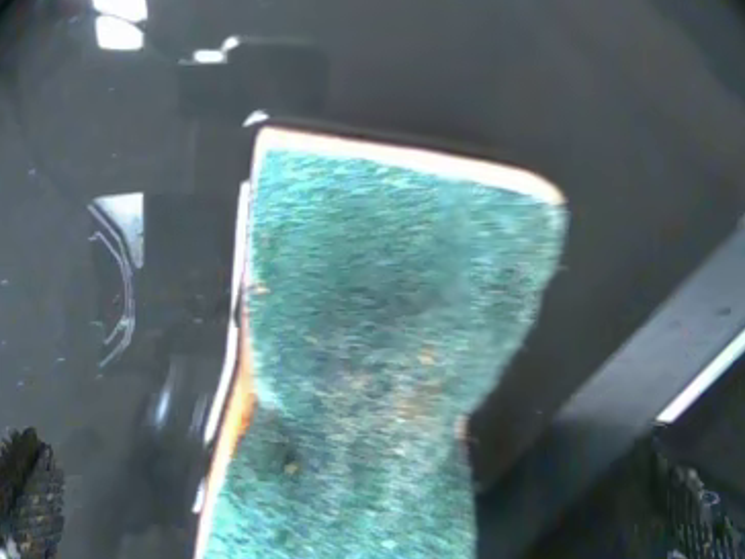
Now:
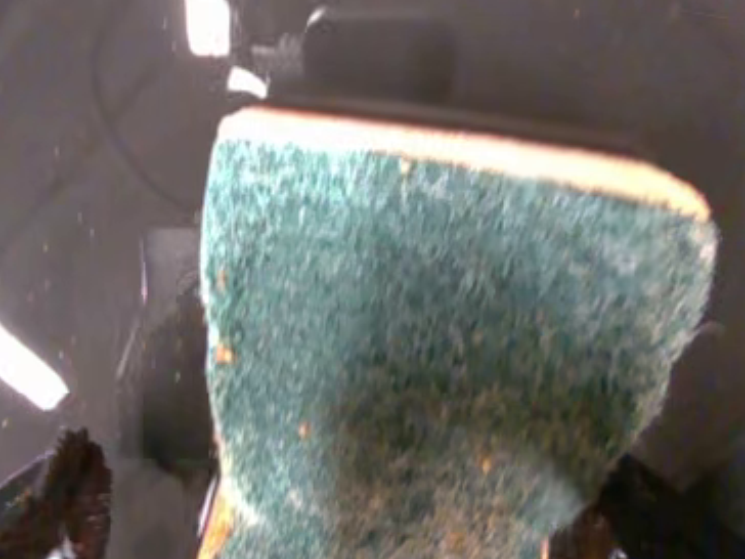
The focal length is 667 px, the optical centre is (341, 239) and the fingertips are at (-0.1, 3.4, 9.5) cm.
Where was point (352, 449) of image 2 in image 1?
[343, 349]
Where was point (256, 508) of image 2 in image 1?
[276, 397]
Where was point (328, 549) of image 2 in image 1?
[326, 420]
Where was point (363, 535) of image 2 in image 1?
[349, 408]
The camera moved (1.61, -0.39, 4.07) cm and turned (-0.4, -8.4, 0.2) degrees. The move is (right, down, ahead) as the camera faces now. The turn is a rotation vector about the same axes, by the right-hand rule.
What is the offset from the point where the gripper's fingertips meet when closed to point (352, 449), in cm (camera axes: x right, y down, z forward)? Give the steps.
In image 1: (343, 349)
Lens distortion: small
With the camera's turn undone = (343, 349) rotated by (0.4, 8.4, -0.2) degrees = (442, 345)
Disparity in y = 345 - 449 = -104 px
Pixels from centre = 345 - 239 = 106 px
Depth = (focal length * move down - pixels from centre * move ahead) / disparity = (667 * (-0.39) - 106 * 4.07) / (-104) = (-260.13 - 431.42) / (-104) = -691.55 / (-104) = 6.6 cm
Right of the camera = (x - centre x) * depth / focal length = (352 - 341) * 6.6 / 667 = 0.1 cm
Down from the camera = (y - centre y) * depth / focal length = (449 - 239) * 6.6 / 667 = 2.1 cm
From the fingertips = (right, down, depth) - fingertips = (0.1, 2.1, 6.6) - (-0.1, 3.4, 9.5) = (0.2, -1.3, -2.9) cm
Would the fingertips close on that exact spot? no
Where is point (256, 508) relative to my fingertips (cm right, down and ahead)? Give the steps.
In image 1: (276, 397)
Lens distortion: small
With the camera's turn undone = (276, 397) rotated by (0.4, 8.4, -0.2) degrees = (375, 392)
Disparity in x = 375 - 256 = 119 px
Pixels from centre = 375 - 341 = 34 px
Depth = (focal length * move right - pixels from centre * move ahead) / disparity = (667 * 1.61 - 34 * 4.07) / 119 = (1073.87 - 138.38) / 119 = 935.49 / 119 = 7.9 cm
Right of the camera = (x - centre x) * depth / focal length = (256 - 341) * 7.9 / 667 = -1.0 cm
Down from the camera = (y - centre y) * depth / focal length = (508 - 239) * 7.9 / 667 = 3.2 cm
From the fingertips = (right, down, depth) - fingertips = (-1.0, 3.2, 7.9) - (-0.1, 3.4, 9.5) = (-0.9, -0.2, -1.6) cm
Would the fingertips close on that exact spot? yes
